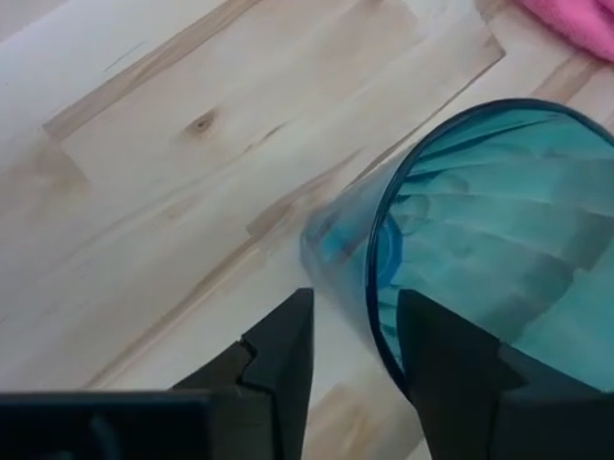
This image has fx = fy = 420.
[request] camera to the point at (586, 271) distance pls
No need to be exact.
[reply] I'd say 124mm.
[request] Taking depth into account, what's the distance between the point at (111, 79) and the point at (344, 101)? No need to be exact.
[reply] Roughly 133mm.
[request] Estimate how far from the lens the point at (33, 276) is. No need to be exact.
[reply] Around 219mm.
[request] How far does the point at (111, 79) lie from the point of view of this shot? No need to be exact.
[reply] Looks like 229mm.
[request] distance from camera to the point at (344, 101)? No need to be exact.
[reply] That's 258mm.
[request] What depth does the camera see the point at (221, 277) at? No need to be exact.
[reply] It's 240mm away.
